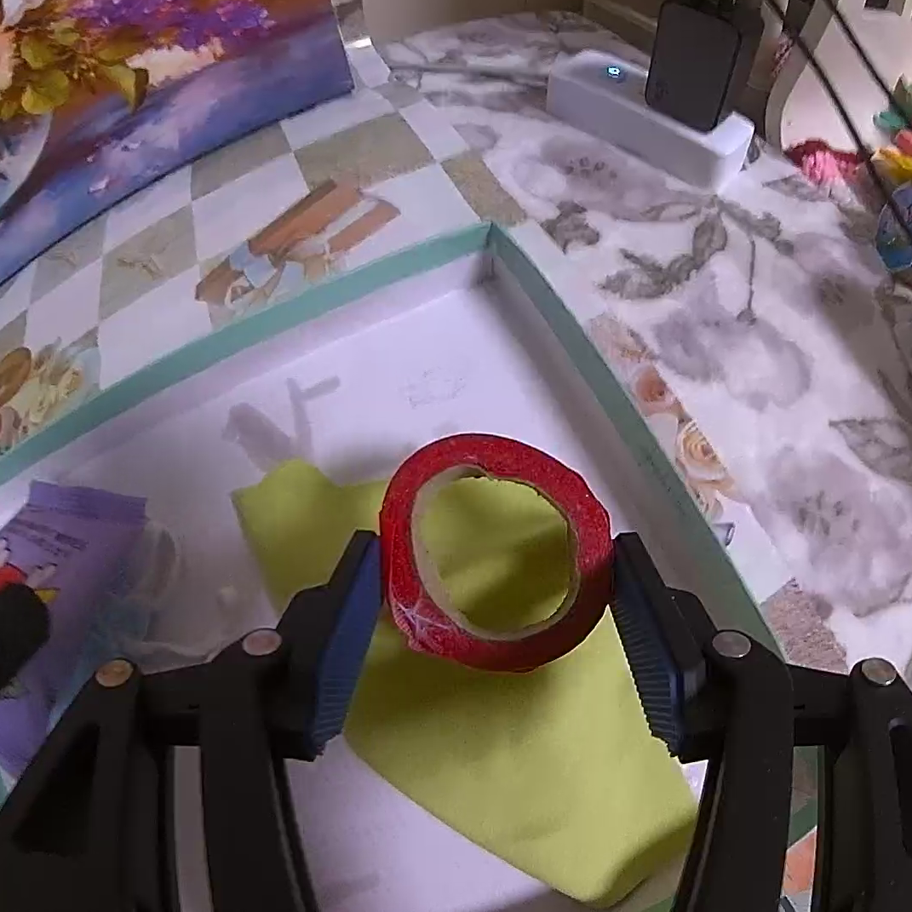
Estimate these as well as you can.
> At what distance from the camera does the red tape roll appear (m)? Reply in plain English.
I'd say 0.104 metres.
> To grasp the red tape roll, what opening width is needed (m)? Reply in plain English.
Approximately 0.051 metres.
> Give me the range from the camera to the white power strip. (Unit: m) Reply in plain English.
Depth: 0.243 metres.
